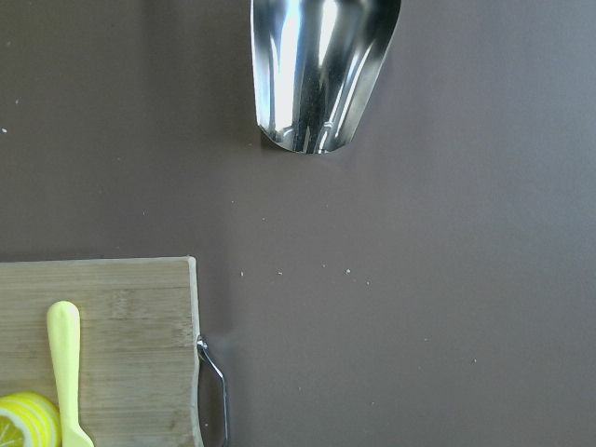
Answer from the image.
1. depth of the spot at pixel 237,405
About 33.3 cm
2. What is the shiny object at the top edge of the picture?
It is a metal scoop.
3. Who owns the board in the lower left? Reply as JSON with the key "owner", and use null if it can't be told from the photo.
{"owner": null}
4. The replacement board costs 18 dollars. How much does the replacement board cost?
The replacement board costs 18 dollars.
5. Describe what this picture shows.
A brown surface with a shiny metal scoop at the top and, at the lower left, a wooden board with a metal handle holding a pale yellow utensil and what look like yellow lemon slices.
